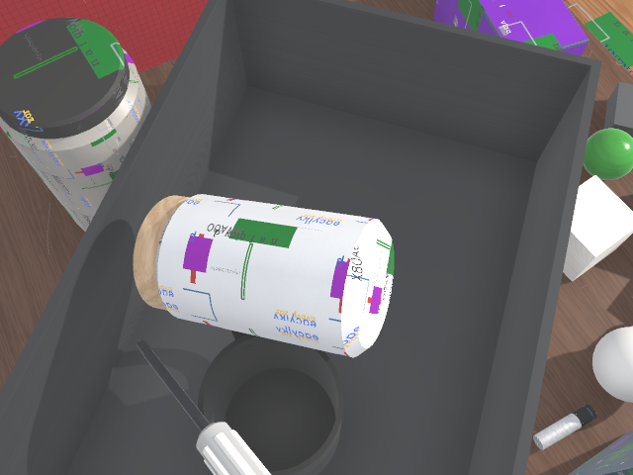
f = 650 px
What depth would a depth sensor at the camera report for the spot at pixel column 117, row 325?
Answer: 43.1 centimeters
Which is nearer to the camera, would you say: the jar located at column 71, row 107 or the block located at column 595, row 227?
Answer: The jar
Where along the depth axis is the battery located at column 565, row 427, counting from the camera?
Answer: 42.3 centimeters
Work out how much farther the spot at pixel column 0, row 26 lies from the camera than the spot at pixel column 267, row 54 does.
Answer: 24.1 centimeters
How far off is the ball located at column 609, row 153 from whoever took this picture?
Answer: 48.1 centimeters
